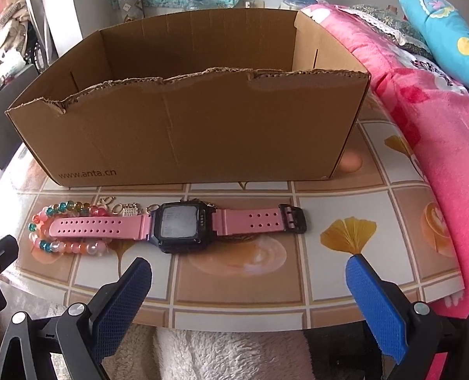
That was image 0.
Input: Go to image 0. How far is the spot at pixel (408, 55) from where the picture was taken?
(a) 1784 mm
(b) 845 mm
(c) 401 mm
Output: c
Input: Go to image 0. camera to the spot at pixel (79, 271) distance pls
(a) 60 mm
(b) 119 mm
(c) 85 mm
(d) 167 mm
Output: d
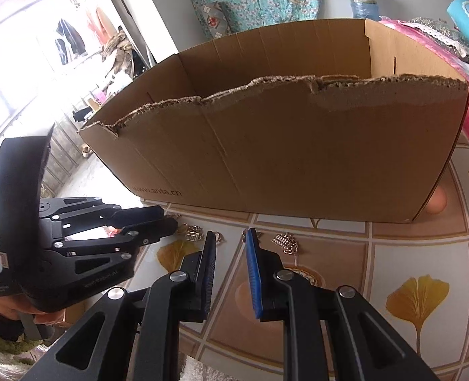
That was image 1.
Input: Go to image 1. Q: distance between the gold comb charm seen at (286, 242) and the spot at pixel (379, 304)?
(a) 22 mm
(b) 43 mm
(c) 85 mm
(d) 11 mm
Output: c
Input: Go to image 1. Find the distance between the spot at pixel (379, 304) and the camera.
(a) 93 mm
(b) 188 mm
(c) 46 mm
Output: a
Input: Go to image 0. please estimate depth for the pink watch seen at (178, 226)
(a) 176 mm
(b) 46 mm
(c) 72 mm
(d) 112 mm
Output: a
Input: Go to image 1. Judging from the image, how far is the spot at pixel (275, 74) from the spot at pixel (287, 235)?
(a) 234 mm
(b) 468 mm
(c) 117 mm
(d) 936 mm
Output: a
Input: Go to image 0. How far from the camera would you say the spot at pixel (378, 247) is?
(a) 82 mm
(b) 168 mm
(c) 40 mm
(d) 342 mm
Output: b
